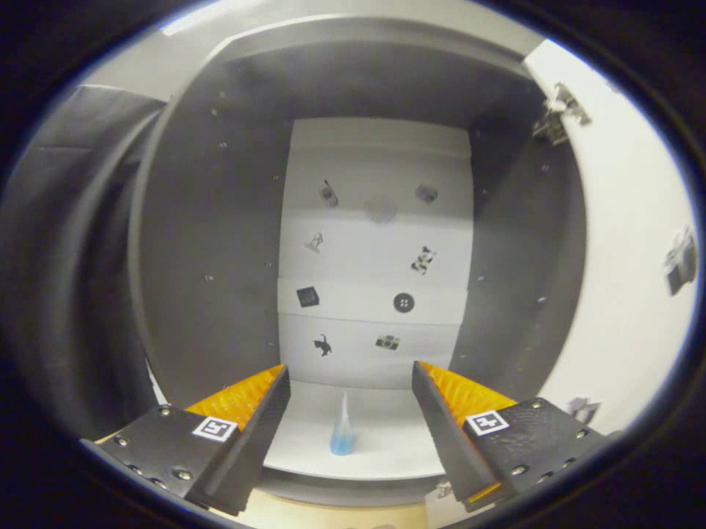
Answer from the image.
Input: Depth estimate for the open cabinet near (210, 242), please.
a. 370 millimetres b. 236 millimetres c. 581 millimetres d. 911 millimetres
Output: b. 236 millimetres
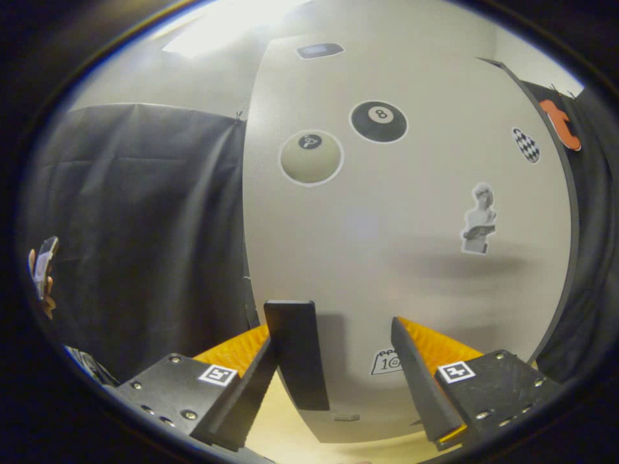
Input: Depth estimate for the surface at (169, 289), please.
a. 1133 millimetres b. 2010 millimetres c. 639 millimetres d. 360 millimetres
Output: c. 639 millimetres
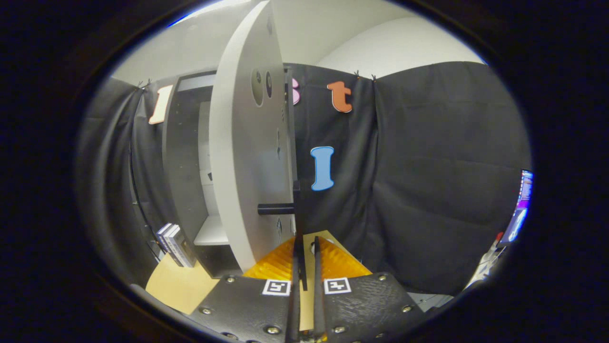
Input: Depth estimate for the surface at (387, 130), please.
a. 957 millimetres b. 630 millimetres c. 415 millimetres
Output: a. 957 millimetres
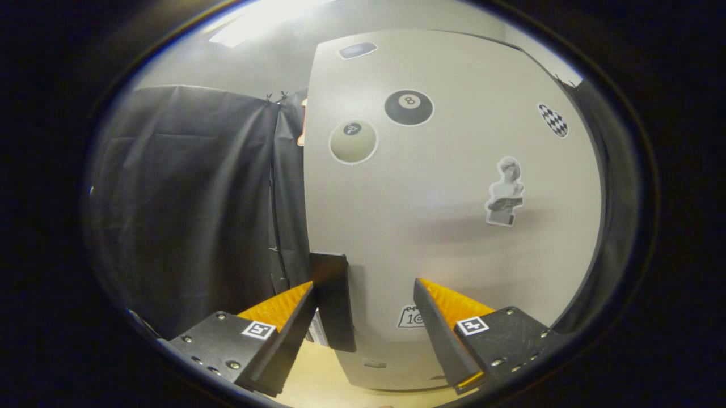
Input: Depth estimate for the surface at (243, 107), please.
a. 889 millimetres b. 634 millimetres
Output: b. 634 millimetres
